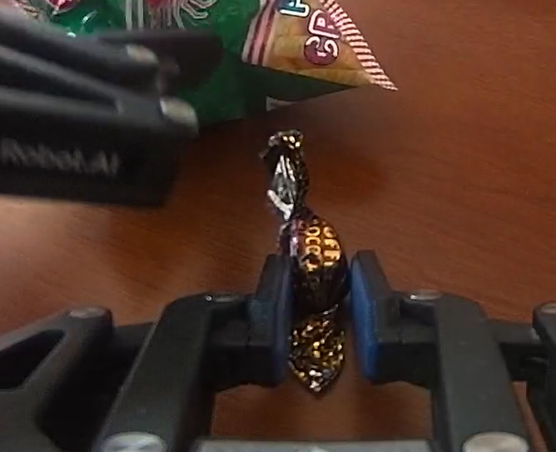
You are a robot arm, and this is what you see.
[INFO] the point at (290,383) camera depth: 5 in.
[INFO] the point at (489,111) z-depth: 9 in.
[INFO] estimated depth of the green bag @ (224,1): 7 in.
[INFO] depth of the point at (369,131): 9 in.
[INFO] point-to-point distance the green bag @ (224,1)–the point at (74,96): 3 in.
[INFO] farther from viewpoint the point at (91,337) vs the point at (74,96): The point at (74,96).
